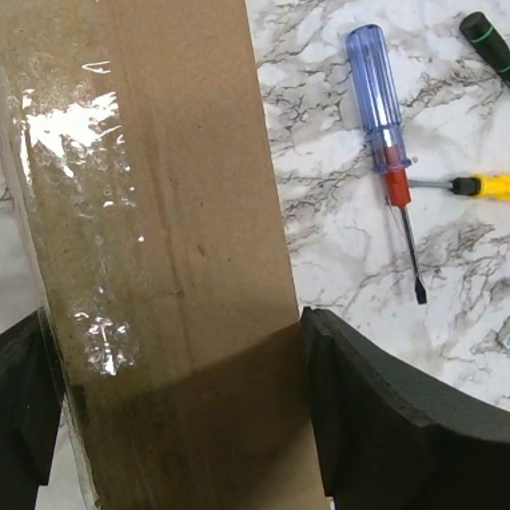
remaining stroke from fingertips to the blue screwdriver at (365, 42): 0.241 m
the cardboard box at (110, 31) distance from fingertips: 0.078 m
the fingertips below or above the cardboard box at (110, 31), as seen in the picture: below
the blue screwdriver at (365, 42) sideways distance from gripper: 0.107 m right
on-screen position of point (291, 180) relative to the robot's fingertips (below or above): above
